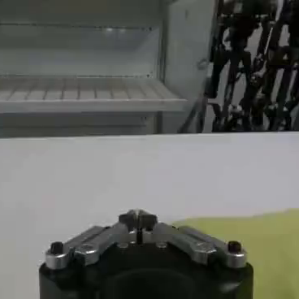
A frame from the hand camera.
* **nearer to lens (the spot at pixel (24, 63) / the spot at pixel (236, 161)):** spot at pixel (236, 161)
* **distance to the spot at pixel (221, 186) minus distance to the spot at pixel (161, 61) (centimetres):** -83.9
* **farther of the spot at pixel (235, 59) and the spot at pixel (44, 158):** spot at pixel (235, 59)
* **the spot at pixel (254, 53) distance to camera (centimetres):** 100.8
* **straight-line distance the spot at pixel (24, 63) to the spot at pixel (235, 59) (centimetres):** 84.6
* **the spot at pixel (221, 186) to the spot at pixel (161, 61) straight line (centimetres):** 94.3
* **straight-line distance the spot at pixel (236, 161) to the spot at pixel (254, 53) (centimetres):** 74.3
